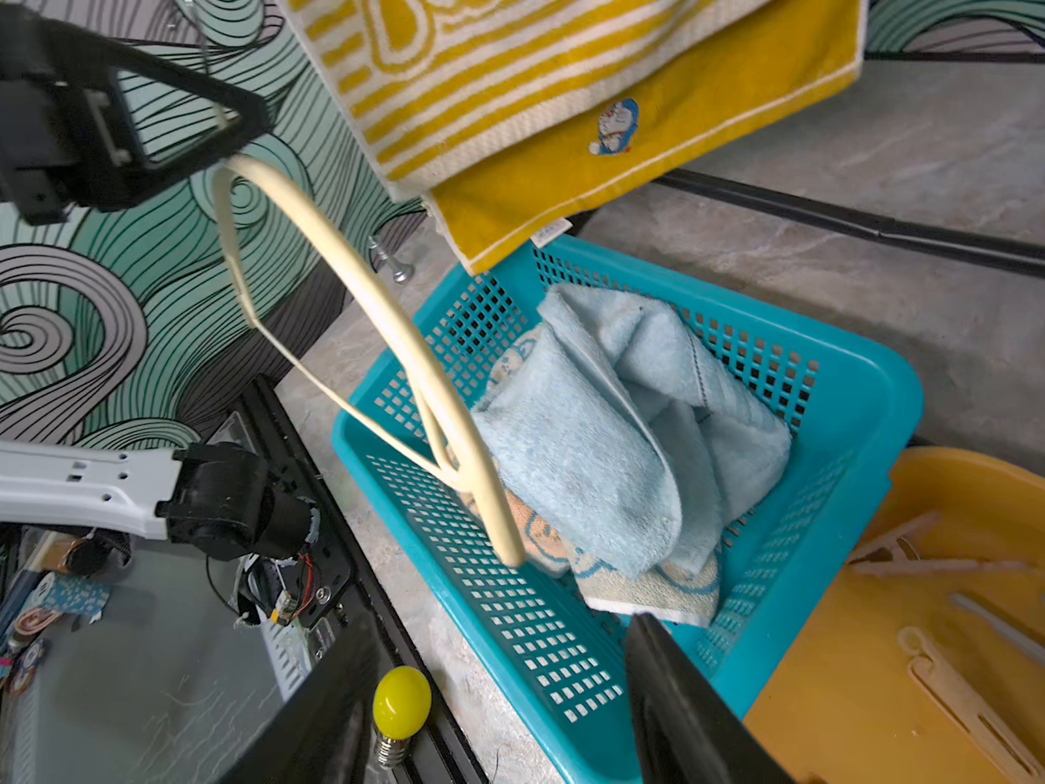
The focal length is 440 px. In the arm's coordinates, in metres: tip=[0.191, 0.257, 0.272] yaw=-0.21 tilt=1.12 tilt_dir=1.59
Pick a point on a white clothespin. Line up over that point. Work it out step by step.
White clothespin: pixel (904, 562)
Going straight down, the gripper lands at: (670, 689)
Offset right in the image: about 0.148 m
Offset up in the image: about 0.058 m
Image right, in the arm's axes = (cos(yaw), sin(yaw)) = (cos(-0.21), sin(-0.21)) = (0.978, -0.208)
Image up, in the arm's axes = (-sin(yaw), cos(yaw)) = (0.208, 0.978)
Move = offset right * image right + offset up * image up = 0.148 * (0.978, -0.208) + 0.058 * (0.208, 0.978) = (0.157, 0.026) m
Goal = tip + move = (0.191, 0.257) + (0.157, 0.026) = (0.348, 0.283) m
Length of the move = sqrt(0.157^2 + 0.026^2) = 0.159 m
Lined up to begin with (within 0.02 m)? 0.159 >= 0.02, so no
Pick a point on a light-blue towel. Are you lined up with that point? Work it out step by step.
Light-blue towel: pixel (634, 442)
Going straight down, the gripper lands at: (670, 689)
Offset right in the image: about 0.017 m (measured in the arm's xy plane; from this camera angle, the point appears left of the landing spot)
Offset up in the image: about 0.122 m
Image right, in the arm's axes = (cos(yaw), sin(yaw)) = (cos(-0.21), sin(-0.21)) = (0.978, -0.208)
Image up, in the arm's axes = (-sin(yaw), cos(yaw)) = (0.208, 0.978)
Move = offset right * image right + offset up * image up = 0.017 * (0.978, -0.208) + 0.122 * (0.208, 0.978) = (0.042, 0.116) m
Goal = tip + move = (0.191, 0.257) + (0.042, 0.116) = (0.233, 0.373) m
Length of the move = sqrt(0.042^2 + 0.116^2) = 0.123 m
Lined up (within 0.02 m)? 0.123 >= 0.02, so no
